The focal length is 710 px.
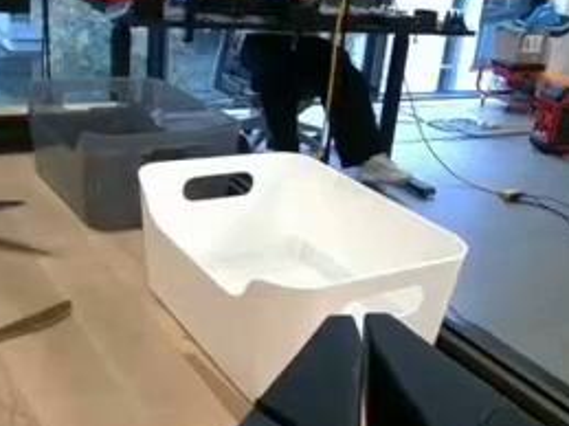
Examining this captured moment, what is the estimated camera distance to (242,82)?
3423 mm

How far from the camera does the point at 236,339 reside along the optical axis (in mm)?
376

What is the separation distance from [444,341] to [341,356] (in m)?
0.36

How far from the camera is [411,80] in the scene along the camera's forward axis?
460.9 centimetres

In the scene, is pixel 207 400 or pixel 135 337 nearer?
pixel 207 400

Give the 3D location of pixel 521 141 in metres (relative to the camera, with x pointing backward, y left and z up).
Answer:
(-4.423, -1.485, 0.445)

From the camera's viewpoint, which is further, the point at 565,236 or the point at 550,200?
the point at 550,200

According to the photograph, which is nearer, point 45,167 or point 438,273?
point 438,273

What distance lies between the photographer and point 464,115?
4678mm

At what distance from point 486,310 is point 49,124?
1986 mm

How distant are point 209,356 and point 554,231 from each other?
294.8cm

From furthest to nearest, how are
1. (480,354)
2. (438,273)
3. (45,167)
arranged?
1. (45,167)
2. (480,354)
3. (438,273)

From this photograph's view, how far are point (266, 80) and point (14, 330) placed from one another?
8.960ft

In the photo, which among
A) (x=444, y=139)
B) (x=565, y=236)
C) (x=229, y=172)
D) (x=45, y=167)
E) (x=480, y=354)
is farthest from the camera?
(x=444, y=139)

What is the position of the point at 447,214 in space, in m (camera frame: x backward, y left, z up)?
(-3.156, -0.725, -0.006)

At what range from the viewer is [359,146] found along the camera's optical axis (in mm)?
3314

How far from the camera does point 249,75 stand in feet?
10.35

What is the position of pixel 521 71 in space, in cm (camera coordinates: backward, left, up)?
(-502.0, -168.4, 100.3)

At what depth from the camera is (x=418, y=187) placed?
3.33 meters

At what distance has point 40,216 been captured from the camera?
1.929 ft

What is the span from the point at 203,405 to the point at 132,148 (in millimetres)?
243

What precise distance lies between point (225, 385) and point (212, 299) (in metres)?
0.05

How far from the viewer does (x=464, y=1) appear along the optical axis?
4.85 m
